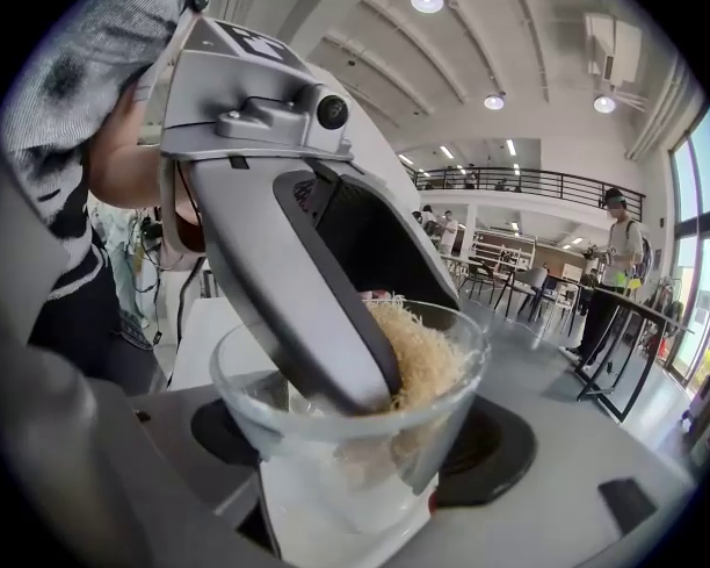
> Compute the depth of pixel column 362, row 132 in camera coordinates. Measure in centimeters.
It's roughly 270.7 cm from the lens.
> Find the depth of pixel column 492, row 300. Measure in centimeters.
Depth: 263.2 cm.
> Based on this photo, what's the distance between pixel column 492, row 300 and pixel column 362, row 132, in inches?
Around 152.6 in.
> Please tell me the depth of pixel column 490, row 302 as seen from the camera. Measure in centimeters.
I'd say 245.1 cm.
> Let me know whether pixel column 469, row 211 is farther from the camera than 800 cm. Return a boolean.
false
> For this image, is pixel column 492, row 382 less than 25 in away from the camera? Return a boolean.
false
